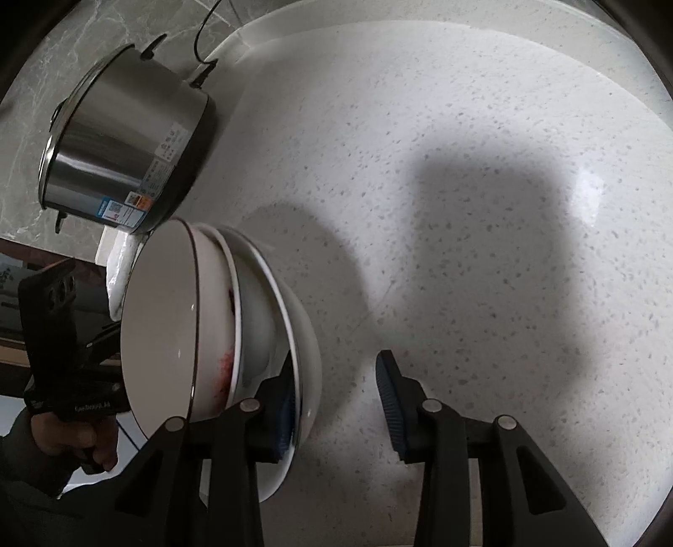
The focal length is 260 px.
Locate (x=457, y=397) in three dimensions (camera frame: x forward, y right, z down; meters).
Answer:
(0.114, 0.062, 0.055)

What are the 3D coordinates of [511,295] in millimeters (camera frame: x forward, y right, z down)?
(108, 88, 3)

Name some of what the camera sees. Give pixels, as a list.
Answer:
- steel cooker (126, 156)

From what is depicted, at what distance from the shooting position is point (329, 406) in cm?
14.9

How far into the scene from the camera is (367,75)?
174mm

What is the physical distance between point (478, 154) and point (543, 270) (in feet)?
0.256

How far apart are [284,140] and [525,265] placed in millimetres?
216

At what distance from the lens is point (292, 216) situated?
0.605 ft

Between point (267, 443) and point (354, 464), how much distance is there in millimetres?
98

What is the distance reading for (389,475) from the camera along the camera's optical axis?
0.123 meters

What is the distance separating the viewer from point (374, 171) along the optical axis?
0.156 metres

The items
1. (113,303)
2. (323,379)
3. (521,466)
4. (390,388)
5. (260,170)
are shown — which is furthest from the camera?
(113,303)

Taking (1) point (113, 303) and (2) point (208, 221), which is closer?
(2) point (208, 221)

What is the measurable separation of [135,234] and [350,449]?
39.8cm

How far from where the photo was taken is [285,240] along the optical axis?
0.603 ft

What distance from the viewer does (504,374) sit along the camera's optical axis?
10.4 cm

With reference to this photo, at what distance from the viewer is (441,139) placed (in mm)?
136

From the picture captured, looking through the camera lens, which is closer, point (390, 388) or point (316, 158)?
point (390, 388)
